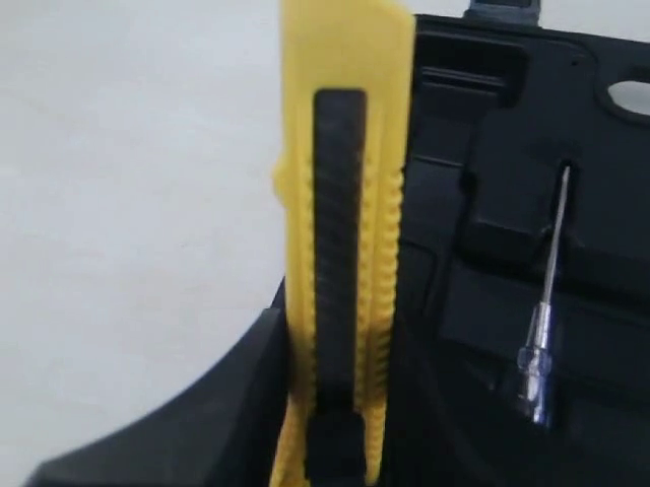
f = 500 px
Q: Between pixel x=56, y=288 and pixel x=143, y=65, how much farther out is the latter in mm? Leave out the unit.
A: 67
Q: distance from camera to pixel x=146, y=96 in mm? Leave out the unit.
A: 270
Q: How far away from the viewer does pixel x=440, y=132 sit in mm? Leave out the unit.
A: 207
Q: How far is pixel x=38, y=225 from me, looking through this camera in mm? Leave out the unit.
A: 235
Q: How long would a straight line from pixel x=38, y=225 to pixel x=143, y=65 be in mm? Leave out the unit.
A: 107
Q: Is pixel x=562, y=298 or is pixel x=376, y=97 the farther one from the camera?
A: pixel x=562, y=298
